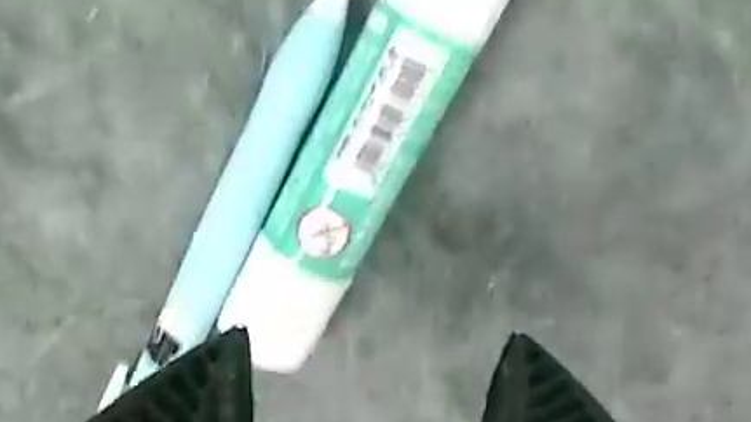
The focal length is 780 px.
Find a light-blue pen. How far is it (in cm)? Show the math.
Pixel: (295, 84)
Endpoints: (213, 191), (264, 217)
Apparent span = sqrt((264 - 213)**2 + (217 - 191)**2) = 57 px
Actual span ~ 1.1 cm
Distance = focal length * actual span / apparent span = 780 * 1.1 / 57 = 15.1 cm
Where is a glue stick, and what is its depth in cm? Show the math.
Pixel: (438, 9)
Endpoints: (308, 133), (403, 182)
Apparent span = sqrt((403 - 308)**2 + (182 - 133)**2) = 107 px
Actual span ~ 1.9 cm
Distance = focal length * actual span / apparent span = 780 * 1.9 / 107 = 13.9 cm
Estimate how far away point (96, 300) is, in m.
0.164
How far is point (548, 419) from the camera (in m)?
0.109
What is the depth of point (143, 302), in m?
0.165
